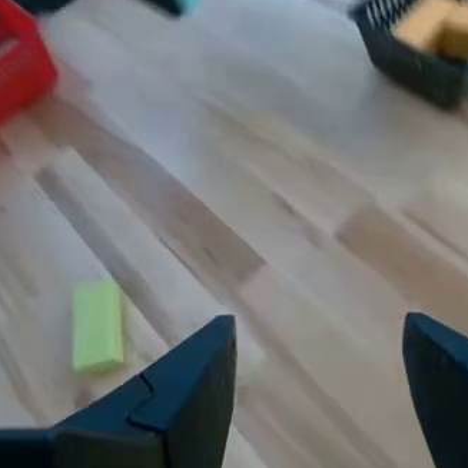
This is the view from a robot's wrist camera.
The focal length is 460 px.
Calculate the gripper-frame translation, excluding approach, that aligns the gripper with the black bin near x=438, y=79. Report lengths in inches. 4 in right and 2 in up.
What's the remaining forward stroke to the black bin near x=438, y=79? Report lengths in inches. 11 in.
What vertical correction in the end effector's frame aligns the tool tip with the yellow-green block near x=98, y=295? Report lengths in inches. 3 in down.
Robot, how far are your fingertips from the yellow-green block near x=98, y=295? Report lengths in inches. 10 in.
